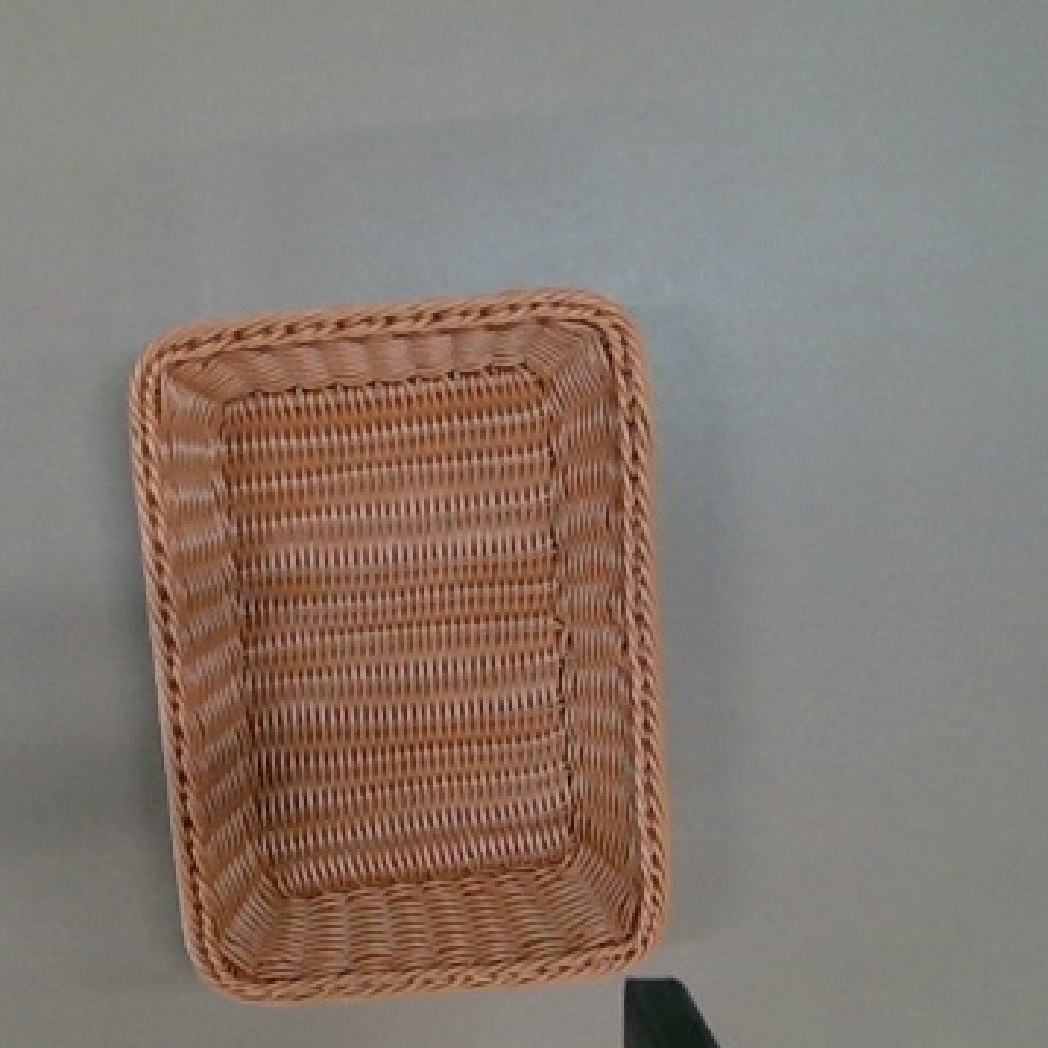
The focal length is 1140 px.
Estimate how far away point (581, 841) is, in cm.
61.9
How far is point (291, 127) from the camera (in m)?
0.571
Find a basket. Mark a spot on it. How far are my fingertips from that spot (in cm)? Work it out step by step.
Where the fingertips would meet: at (292, 1002), depth ≈ 16.4 cm
Basket: at (396, 499), depth ≈ 59.2 cm
Forward = object depth − fingertip depth = 59.2 − 16.4 = 42.8 cm
Right of the fingertips ≈ 2.6 cm
Down from the fingertips ≈ -10.7 cm
Total distance = √(forward² + right² + down²) = √(42.8² + 2.6² + (-10.7)²) = 44.2 cm
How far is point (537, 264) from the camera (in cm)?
57.8
